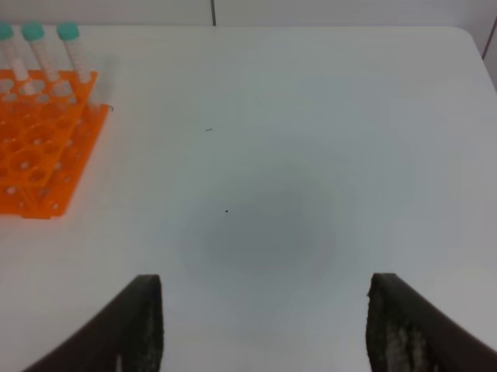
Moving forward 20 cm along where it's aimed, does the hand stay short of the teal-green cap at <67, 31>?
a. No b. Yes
b
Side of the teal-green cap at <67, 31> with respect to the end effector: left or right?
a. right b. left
b
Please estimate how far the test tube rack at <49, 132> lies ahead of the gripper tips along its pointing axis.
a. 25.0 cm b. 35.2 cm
b
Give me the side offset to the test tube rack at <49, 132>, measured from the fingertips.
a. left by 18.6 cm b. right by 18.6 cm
a
